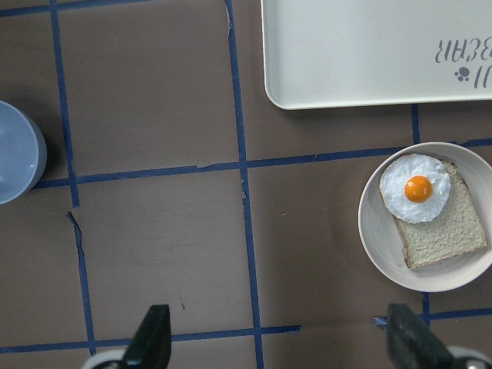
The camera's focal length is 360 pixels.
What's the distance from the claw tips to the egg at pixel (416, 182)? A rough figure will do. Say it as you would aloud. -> Thirty-six centimetres
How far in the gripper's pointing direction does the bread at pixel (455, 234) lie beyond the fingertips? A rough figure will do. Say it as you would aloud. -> Thirty-one centimetres
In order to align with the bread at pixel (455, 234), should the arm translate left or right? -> Right
